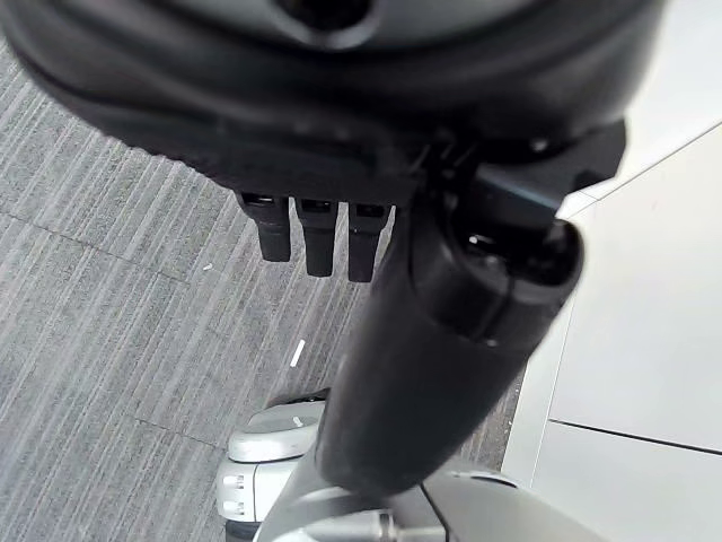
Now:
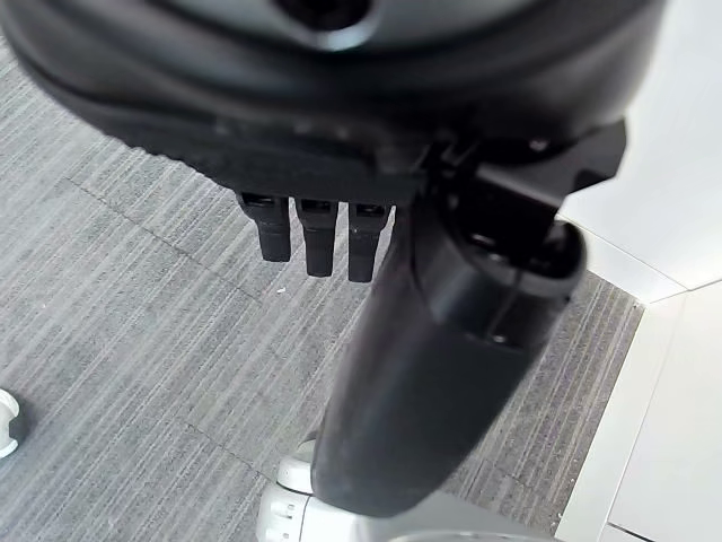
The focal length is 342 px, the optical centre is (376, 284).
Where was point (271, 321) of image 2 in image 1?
[204, 300]
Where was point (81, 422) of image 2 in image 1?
[23, 442]
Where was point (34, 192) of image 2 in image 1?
out of view
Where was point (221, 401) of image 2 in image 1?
[169, 390]
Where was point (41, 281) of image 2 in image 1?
out of view
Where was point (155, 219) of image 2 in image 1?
[46, 213]
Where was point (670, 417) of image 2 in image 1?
[591, 316]
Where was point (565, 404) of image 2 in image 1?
hidden
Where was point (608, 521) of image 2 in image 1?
[548, 419]
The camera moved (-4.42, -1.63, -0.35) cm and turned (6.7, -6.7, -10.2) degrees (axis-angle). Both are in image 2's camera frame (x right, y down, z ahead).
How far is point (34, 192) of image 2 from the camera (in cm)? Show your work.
Match in image 1: out of view, so can't triangulate
Depth ≈ 69.6 cm
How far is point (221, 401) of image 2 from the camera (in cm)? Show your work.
Match in image 1: (169, 390)
Lens distortion: small
Without the rotation = (169, 390) rotated by (-6.7, 6.7, 10.2) degrees = (196, 392)
Parallax in x = 196 - 221 = -25 px
Pixels from centre = 196 - 376 = -180 px
Depth = (focal length * move right - pixels from centre * move ahead) / parallax = (342 * (-4.42) - (-180) * (-0.35)) / (-25) = (-1511.64 - 63) / (-25) = -1574.64 / (-25) = 63.0 cm
